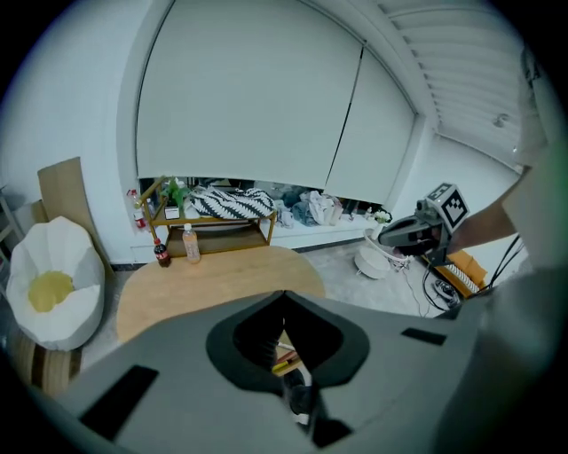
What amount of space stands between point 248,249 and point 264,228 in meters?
0.442

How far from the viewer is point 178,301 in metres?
0.434

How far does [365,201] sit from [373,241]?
110.2 cm

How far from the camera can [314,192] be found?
4.612 ft

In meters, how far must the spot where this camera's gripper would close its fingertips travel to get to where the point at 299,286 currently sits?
0.607

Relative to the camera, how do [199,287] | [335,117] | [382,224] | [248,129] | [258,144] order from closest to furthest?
[199,287] → [248,129] → [258,144] → [335,117] → [382,224]

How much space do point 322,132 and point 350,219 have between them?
4.030ft

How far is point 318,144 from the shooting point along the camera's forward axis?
3.705 ft

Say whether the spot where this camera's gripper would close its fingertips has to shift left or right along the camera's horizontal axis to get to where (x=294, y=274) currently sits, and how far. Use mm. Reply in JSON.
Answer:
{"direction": "right", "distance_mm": 48}

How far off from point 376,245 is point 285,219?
1.012 meters

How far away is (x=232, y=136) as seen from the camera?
833 millimetres

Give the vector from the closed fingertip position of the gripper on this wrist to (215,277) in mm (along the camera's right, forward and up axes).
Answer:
(-342, 476, -191)

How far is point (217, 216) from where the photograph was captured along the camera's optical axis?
60.4cm

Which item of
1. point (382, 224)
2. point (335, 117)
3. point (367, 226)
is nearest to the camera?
point (335, 117)

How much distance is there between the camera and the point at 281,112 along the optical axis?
857 millimetres

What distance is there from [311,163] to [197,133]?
3.272ft

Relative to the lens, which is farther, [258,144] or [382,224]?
[382,224]

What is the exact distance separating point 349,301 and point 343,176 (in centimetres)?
138.1

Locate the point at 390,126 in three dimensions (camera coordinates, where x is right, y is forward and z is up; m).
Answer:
(1.487, 1.318, 1.430)

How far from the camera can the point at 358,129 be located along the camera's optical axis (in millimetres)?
1192

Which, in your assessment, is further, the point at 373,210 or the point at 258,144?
the point at 373,210

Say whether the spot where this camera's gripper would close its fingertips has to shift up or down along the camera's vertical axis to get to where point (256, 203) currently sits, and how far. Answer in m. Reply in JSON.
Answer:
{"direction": "up", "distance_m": 0.179}

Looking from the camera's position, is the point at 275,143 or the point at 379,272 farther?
the point at 379,272

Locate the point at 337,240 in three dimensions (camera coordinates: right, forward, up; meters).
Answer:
(0.753, 1.811, -0.184)

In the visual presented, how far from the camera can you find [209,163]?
86.9cm

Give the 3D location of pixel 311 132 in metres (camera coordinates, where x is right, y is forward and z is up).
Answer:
(0.249, 1.044, 0.857)

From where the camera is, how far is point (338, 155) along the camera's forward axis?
1.289 m
